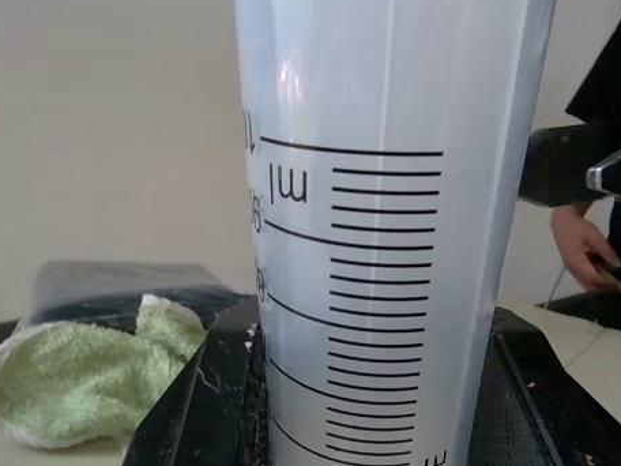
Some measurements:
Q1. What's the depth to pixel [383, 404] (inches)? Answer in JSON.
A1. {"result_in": 3}

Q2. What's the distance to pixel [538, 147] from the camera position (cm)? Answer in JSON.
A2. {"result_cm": 19}

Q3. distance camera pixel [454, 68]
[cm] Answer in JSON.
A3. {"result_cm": 6}

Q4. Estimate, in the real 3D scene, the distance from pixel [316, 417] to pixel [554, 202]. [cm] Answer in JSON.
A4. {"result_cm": 16}

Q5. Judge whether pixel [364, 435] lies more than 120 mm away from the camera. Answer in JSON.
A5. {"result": false}

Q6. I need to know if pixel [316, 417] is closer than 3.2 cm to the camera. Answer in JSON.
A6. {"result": false}

